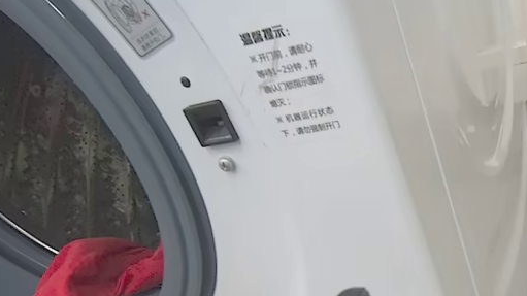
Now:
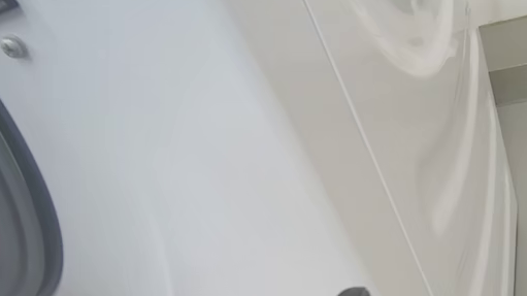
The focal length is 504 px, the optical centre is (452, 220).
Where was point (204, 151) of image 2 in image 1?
[358, 246]
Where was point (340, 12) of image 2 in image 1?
[450, 143]
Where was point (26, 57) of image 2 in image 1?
[234, 170]
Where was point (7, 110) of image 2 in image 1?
[203, 201]
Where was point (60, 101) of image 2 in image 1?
[249, 200]
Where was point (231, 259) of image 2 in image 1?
out of view
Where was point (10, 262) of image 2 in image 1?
out of view
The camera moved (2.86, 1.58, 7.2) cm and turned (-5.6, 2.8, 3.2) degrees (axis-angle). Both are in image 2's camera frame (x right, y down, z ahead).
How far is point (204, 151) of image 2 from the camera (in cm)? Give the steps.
Match in image 1: (358, 246)
Lens distortion: small
With the camera's turn undone = (358, 246) rotated by (5.6, -2.8, -3.2) degrees = (333, 203)
Shift in x = 333 - 204 = 129 px
Pixels from centre = 333 - 452 = -119 px
Depth = (focal length · move right - pixels from centre · move ahead) / shift = (504 · 2.86 - (-119) · 7.2) / 129 = (1441.44 - (-856.8)) / 129 = 2298.24 / 129 = 17.8 cm
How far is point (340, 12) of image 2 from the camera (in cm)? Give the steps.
Match in image 1: (450, 143)
Lens distortion: small
With the camera's turn undone = (450, 143) rotated by (5.6, -2.8, -3.2) degrees = (419, 92)
Shift in y = 92 - 12 = 80 px
Pixels from centre = 92 - 220 = -128 px
Depth = (focal length · move down - pixels from centre · move ahead) / shift = (504 · 1.58 - (-128) · 7.2) / 80 = (796.32 - (-921.6)) / 80 = 1717.92 / 80 = 21.5 cm
